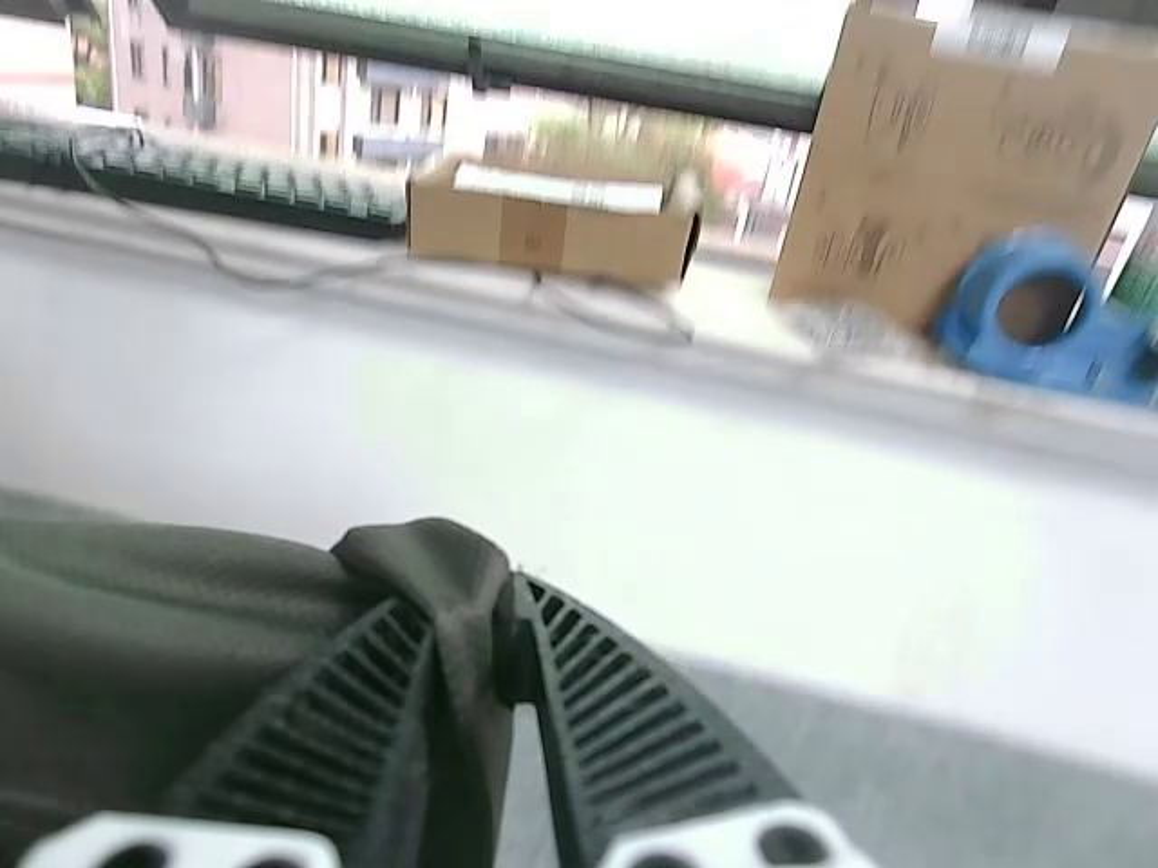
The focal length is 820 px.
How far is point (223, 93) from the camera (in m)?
0.761
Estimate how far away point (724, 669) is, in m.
0.572
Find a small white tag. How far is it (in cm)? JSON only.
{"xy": [999, 37], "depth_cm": 39.3}
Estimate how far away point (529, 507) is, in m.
0.562
